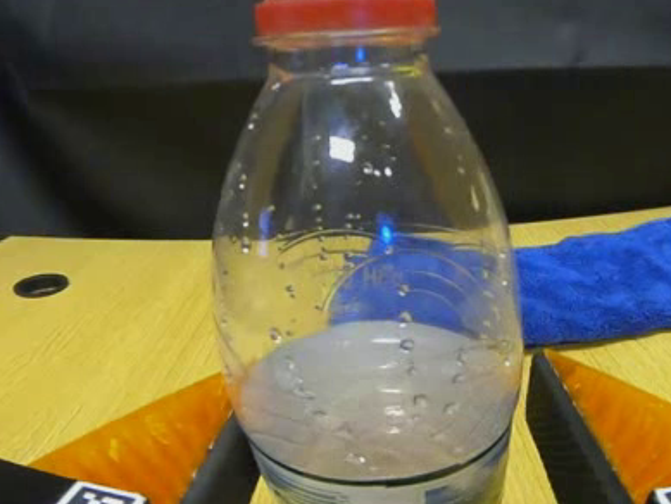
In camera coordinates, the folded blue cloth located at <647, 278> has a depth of 333 mm.
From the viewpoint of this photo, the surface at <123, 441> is 115 mm away.
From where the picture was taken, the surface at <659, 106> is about 451 mm away.
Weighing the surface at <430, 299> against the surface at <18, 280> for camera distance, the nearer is the surface at <430, 299>.
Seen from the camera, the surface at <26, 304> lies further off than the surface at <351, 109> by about 322 mm.
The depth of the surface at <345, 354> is 89 mm.
